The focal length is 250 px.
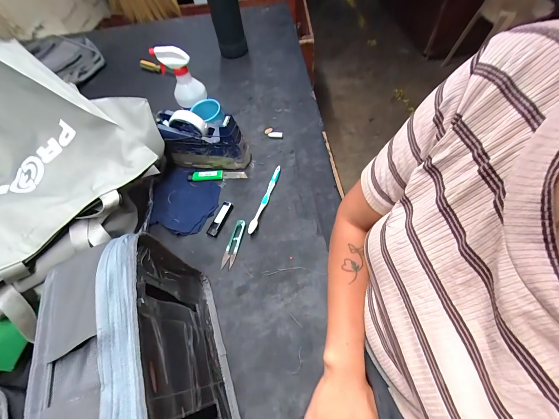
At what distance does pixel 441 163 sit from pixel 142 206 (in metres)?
0.538

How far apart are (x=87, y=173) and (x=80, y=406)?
0.382 metres

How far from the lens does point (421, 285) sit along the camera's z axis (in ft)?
0.717

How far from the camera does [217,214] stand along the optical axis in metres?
0.526

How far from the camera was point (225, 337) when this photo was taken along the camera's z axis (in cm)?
41.4

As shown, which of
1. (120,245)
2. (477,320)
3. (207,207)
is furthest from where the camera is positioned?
(207,207)

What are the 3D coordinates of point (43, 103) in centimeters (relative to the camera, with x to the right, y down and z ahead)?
(-42.1, -18.9, 44.8)

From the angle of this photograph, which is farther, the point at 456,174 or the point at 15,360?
the point at 15,360

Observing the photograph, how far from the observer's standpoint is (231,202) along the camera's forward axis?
0.540 m

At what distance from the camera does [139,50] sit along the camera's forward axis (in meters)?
0.872

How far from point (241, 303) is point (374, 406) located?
9.34 inches

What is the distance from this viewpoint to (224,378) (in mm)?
379

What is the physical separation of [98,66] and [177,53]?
1.677ft

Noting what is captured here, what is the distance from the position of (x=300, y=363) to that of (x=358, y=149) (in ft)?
4.901

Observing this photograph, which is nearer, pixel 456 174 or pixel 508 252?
pixel 508 252

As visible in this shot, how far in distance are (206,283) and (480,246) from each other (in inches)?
15.88

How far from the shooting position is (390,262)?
0.247 m

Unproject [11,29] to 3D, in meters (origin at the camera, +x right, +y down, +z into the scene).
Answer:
(-1.127, -0.758, 1.061)

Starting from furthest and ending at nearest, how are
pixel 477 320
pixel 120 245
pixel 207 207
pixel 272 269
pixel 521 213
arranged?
pixel 207 207 > pixel 272 269 > pixel 120 245 > pixel 477 320 > pixel 521 213

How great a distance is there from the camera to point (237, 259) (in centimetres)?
47.9

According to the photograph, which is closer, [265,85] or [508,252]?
[508,252]

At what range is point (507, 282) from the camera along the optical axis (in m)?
0.162

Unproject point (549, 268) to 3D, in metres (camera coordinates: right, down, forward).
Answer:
(0.158, 0.034, 0.147)
